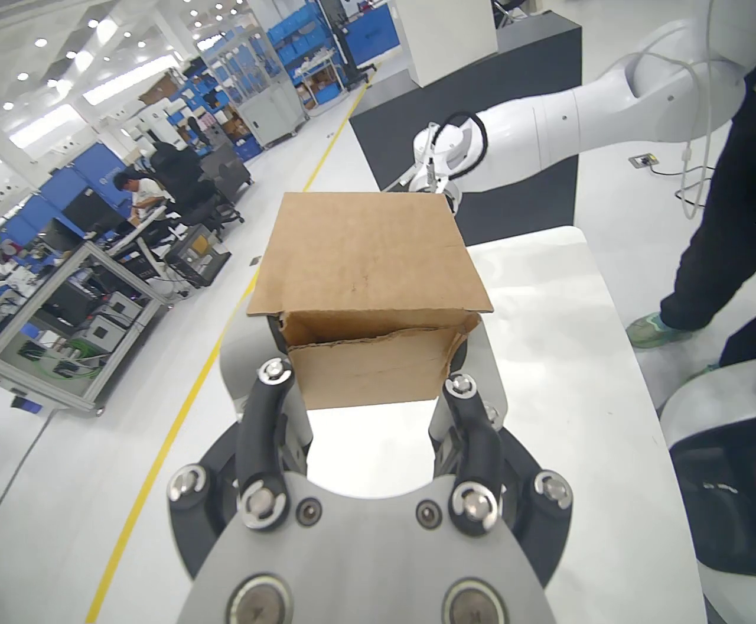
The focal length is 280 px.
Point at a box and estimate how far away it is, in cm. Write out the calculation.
Position in the image: (374, 289)
Edges: (250, 301), (489, 301)
Apparent size = 489 - 250 = 239 px
Physical size ≈ 8.3 cm
Depth = focal length * physical size / apparent size = 280 * 8.3 / 239 = 9.7 cm
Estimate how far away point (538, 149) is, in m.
0.362
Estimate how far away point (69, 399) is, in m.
2.089
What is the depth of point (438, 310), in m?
0.096
